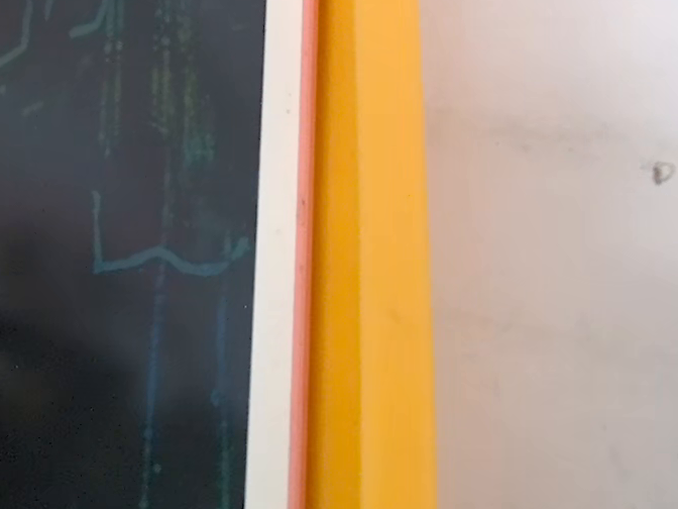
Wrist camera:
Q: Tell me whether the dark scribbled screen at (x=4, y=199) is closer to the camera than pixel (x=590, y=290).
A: no
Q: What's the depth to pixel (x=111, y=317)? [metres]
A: around 0.137m
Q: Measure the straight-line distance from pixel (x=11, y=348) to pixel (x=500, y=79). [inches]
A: around 4.5in
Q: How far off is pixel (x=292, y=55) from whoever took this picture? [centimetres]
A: around 14.2cm
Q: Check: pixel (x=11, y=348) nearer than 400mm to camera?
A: yes
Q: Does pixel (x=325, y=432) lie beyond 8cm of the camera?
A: yes
